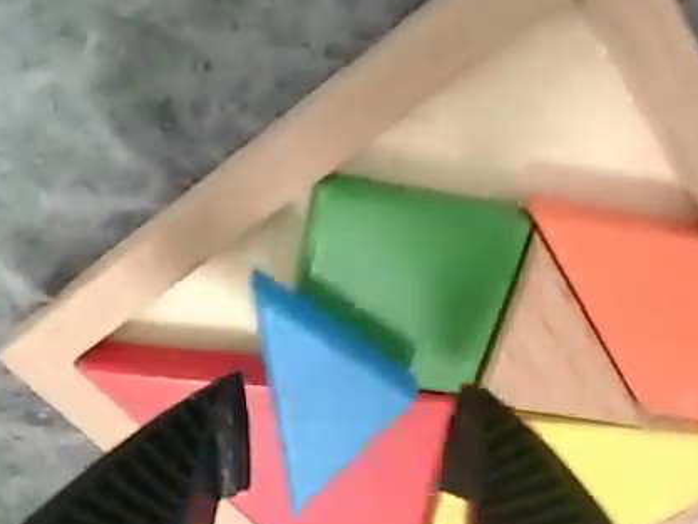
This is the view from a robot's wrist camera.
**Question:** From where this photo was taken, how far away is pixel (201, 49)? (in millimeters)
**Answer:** ~118 millimeters

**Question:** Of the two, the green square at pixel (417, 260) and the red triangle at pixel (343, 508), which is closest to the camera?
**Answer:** the green square

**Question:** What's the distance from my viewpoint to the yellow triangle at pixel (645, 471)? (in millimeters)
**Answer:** ~152 millimeters

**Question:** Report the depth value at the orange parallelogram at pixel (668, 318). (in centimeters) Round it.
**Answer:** ~14 centimeters

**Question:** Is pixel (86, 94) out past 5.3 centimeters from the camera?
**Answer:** yes

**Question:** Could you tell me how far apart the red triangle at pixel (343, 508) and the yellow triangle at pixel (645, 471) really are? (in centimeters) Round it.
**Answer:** ~6 centimeters

